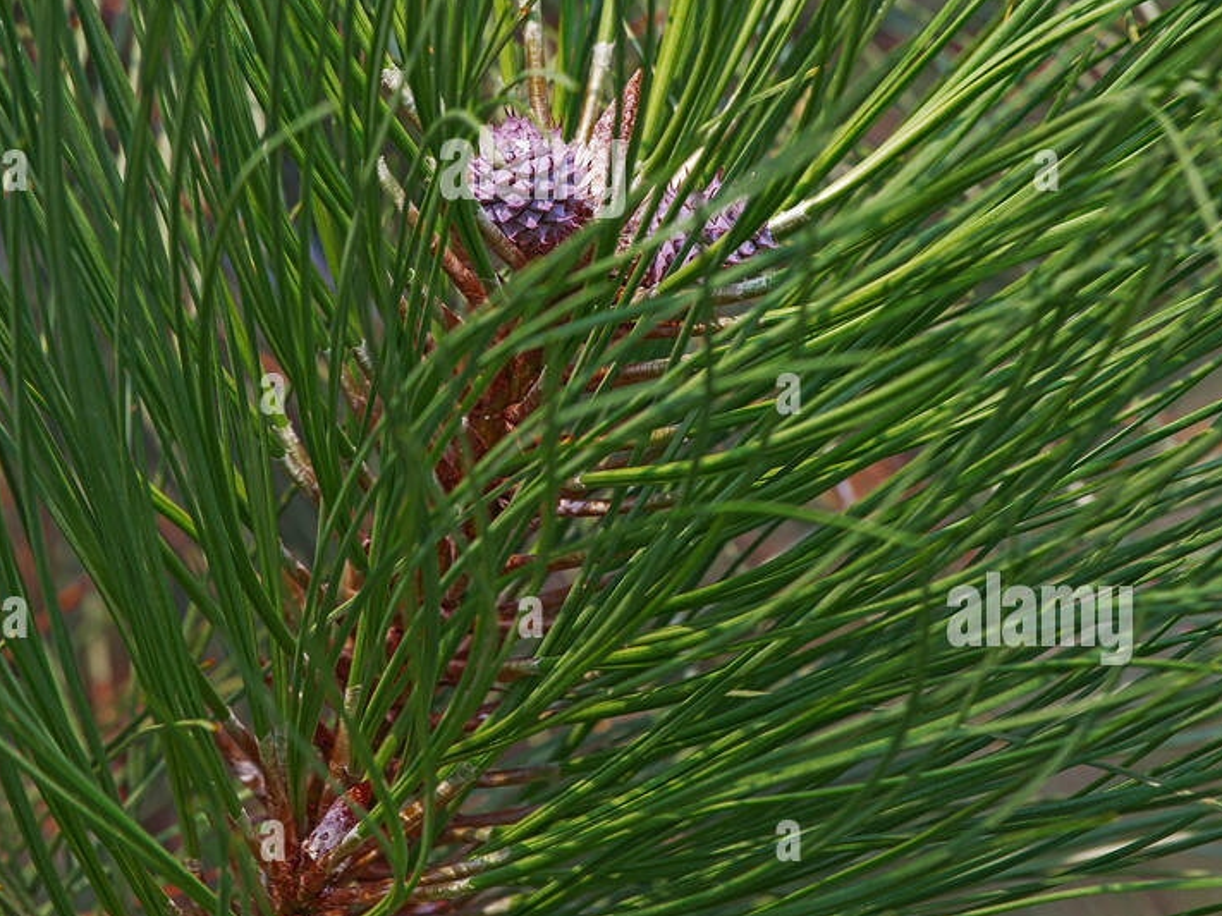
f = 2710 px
The purple young cone at (530, 184) — depth?
16.0 inches.
How far is the spot at pixel (633, 586) from where the picture was taken?
15.6 inches.
Along the viewing direction, how far away is the spot at pixel (511, 205)?
16.0 inches.
Can you tell if the spot at pixel (777, 633) is more than 30 inches away from the camera?
No.
The purple young cone at (530, 184) from the spot at pixel (633, 586), distance?
2.4 inches.
Estimate, in the real 3D scene, the distance from the spot at pixel (511, 205) to the spot at pixel (777, 633).
2.9 inches.
